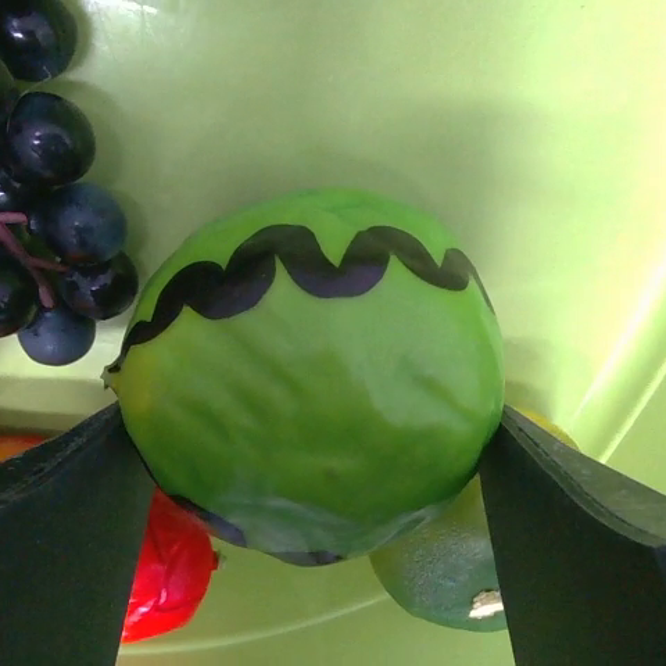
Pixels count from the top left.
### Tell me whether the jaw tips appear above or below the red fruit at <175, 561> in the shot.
Above.

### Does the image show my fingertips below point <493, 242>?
Yes.

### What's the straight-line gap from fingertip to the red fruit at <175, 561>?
Around 6.3 centimeters.

